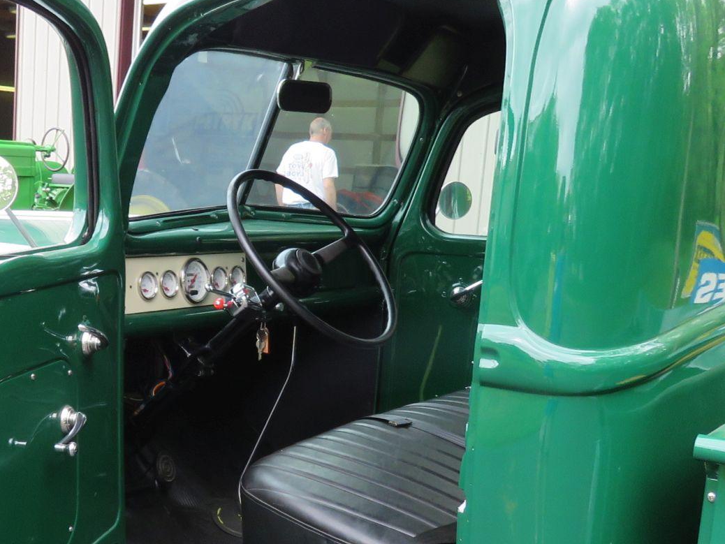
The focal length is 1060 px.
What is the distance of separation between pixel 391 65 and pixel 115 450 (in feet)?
5.89

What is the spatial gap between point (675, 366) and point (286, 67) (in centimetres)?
179

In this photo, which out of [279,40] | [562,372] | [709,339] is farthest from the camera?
[279,40]

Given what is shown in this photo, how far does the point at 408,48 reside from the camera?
11.5ft

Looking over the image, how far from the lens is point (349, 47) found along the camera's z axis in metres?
3.41

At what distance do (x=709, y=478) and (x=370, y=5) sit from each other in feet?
6.23

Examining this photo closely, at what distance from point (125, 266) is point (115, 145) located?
317 mm

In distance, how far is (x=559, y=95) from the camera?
178 cm

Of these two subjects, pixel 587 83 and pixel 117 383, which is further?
pixel 117 383

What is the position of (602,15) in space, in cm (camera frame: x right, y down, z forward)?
(36, -39, 177)

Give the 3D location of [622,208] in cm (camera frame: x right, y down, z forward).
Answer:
(40, -9, 177)

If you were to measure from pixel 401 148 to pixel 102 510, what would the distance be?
2037mm

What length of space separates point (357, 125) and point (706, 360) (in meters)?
2.00

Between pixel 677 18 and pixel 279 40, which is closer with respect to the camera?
pixel 677 18

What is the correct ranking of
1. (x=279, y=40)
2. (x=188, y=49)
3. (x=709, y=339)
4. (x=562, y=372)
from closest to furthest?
(x=562, y=372)
(x=709, y=339)
(x=188, y=49)
(x=279, y=40)

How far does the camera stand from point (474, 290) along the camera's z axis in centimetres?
370

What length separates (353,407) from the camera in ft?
12.4

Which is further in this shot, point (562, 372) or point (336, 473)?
point (336, 473)

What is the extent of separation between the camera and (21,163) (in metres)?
8.63

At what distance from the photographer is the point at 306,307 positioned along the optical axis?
10.2 feet

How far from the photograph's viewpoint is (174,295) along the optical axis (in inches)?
112

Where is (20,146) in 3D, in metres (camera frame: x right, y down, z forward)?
(-2.92, -1.08, 8.86)

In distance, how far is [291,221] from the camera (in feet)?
11.7
